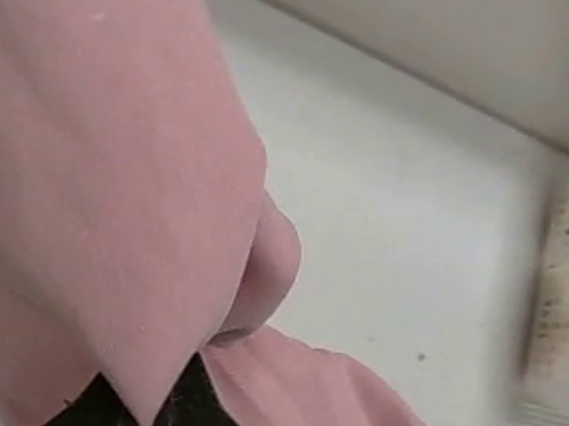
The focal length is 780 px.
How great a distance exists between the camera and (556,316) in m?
0.68

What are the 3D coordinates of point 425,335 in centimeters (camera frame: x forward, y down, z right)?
(63.9, 10.0, 11.2)

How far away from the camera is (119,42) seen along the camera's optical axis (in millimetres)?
119

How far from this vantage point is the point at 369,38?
0.59 metres

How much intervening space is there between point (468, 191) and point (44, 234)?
0.58 m

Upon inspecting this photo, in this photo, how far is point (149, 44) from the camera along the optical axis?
0.12 metres

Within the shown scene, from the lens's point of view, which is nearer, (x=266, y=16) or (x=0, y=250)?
(x=0, y=250)

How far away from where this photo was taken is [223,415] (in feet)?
0.34

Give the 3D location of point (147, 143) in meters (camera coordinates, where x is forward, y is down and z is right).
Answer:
(0.124, -0.011, -0.022)

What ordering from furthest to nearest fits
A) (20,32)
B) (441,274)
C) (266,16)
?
(441,274)
(266,16)
(20,32)

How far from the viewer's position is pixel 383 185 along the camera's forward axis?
0.62 metres

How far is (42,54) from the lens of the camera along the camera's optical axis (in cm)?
11.7

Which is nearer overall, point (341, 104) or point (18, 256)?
point (18, 256)

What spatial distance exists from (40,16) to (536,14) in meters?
0.45

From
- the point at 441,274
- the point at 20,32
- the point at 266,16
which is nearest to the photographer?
the point at 20,32

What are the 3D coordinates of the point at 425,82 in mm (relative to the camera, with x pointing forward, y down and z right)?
(651, -104, 110)

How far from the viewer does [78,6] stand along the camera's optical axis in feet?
0.38

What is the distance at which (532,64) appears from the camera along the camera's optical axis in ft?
1.92

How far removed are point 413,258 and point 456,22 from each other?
7.34 inches

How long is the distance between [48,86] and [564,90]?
1.843 feet

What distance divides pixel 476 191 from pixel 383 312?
0.14m

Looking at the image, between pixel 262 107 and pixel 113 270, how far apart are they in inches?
17.24

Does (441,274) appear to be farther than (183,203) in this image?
Yes
